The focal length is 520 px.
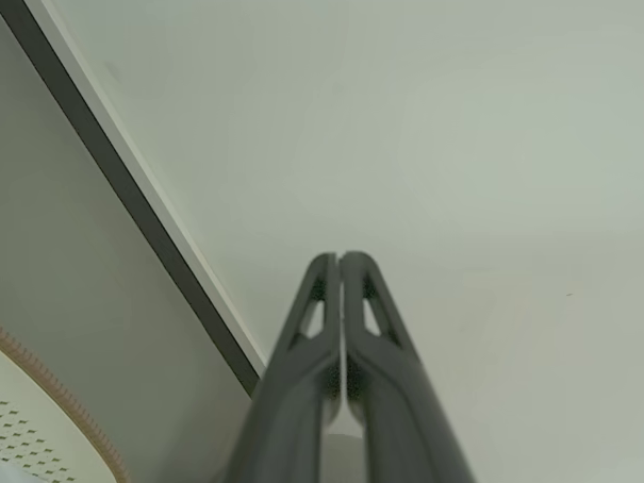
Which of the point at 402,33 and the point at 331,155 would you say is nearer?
the point at 402,33

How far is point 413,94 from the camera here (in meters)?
0.645

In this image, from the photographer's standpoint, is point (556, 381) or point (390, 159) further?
point (556, 381)

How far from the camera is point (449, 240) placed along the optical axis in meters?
0.755

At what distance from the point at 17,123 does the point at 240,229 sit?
12.77 inches

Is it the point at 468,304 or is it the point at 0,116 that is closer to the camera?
the point at 0,116

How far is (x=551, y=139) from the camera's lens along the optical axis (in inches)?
25.80

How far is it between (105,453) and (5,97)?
17.86 inches

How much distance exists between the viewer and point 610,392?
0.877 m

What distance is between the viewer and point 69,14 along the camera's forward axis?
64.3 centimetres

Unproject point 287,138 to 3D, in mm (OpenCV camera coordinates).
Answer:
(-45, -139, 700)

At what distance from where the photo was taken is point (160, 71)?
0.670m

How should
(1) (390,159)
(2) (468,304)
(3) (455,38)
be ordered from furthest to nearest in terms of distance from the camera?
(2) (468,304) → (1) (390,159) → (3) (455,38)

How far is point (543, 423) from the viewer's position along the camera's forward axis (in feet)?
3.085

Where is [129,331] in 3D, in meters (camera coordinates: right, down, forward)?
(-0.274, 0.129, 0.748)

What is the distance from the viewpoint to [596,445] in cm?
95.3

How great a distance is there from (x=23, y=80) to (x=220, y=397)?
0.583m

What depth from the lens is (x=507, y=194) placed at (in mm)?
703

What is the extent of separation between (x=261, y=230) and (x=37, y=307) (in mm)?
316

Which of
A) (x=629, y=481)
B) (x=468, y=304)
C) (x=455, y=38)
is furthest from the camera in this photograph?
(x=629, y=481)

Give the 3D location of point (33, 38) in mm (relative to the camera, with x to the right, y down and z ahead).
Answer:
(-371, -262, 658)

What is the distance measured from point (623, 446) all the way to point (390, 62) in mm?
828

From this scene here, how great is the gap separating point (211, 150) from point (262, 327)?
330mm
